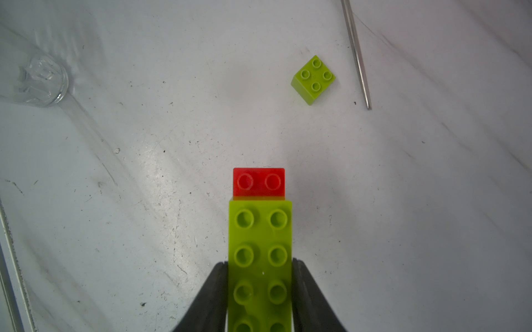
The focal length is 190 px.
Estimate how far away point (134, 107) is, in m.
0.207
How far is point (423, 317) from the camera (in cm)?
20.5
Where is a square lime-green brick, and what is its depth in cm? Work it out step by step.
Position in the image: (259, 284)
Edges: (228, 265), (291, 266)
Apparent size = √((291 - 228)² + (266 - 265)²) = 63 px
Actual size ≈ 2.9 cm
Depth = focal length × actual size / apparent size = 190 × 2.9 / 63 = 8.7 cm
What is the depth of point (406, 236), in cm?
20.7
